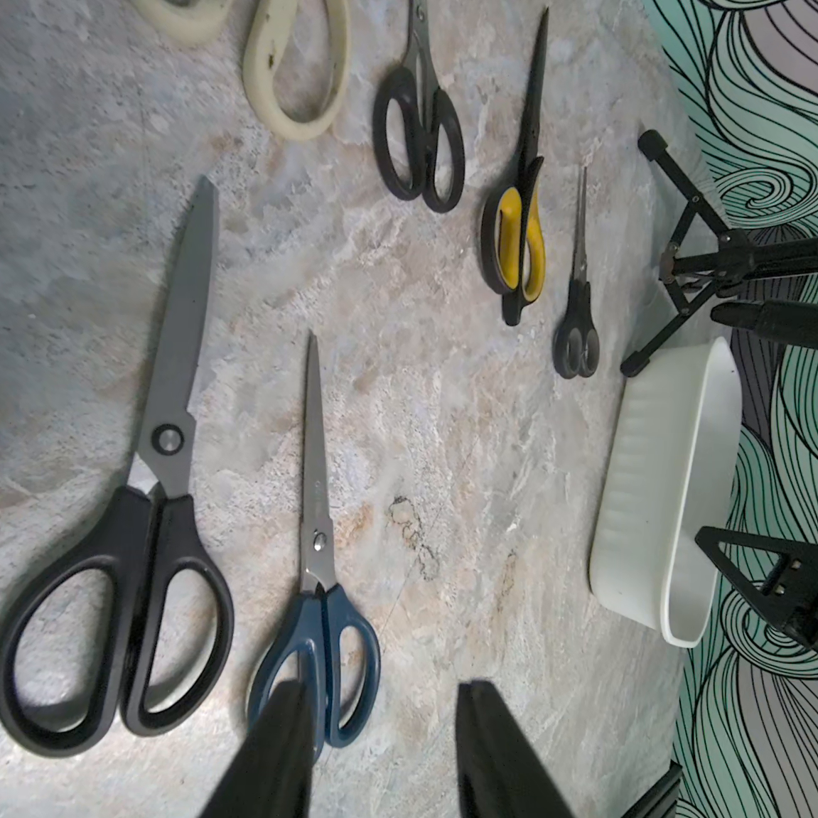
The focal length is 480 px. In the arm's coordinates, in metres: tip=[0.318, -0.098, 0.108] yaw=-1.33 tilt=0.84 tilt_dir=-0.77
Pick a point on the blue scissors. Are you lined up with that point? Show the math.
Blue scissors: at (320, 614)
Spot straight below the gripper: (195, 579)
Error right in the image ≈ 0.053 m
Error up in the image ≈ -0.028 m
Image right, in the arm's axes = (cos(yaw), sin(yaw)) = (cos(-1.33), sin(-1.33)) = (0.238, -0.971)
Image up, in the arm's axes = (-sin(yaw), cos(yaw)) = (0.971, 0.238)
Move = error right × image right + error up × image up = 0.053 × (0.238, -0.971) + (-0.028) × (0.971, 0.238) = (-0.015, -0.058) m
Target = tip + move = (0.318, -0.098) + (-0.015, -0.058) = (0.303, -0.156) m
Distance to move = √((-0.015)² + (-0.058)²) = 0.060 m
Lined up (within 0.02 m)? 0.060 ≥ 0.02, so no
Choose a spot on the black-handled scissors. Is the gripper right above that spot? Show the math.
Black-handled scissors: at (140, 546)
Spot straight below the gripper: (195, 579)
Error right in the image ≈ -0.018 m
Error up in the image ≈ 0.015 m
Image right, in the arm's axes = (cos(yaw), sin(yaw)) = (cos(-1.33), sin(-1.33)) = (0.238, -0.971)
Image up, in the arm's axes = (-sin(yaw), cos(yaw)) = (0.971, 0.238)
Move = error right × image right + error up × image up = -0.018 × (0.238, -0.971) + 0.015 × (0.971, 0.238) = (0.010, 0.021) m
Target = tip + move = (0.318, -0.098) + (0.010, 0.021) = (0.328, -0.077) m
Distance to move = √(0.010² + 0.021²) = 0.023 m
Lined up (within 0.02 m)? 0.023 ≥ 0.02, so no
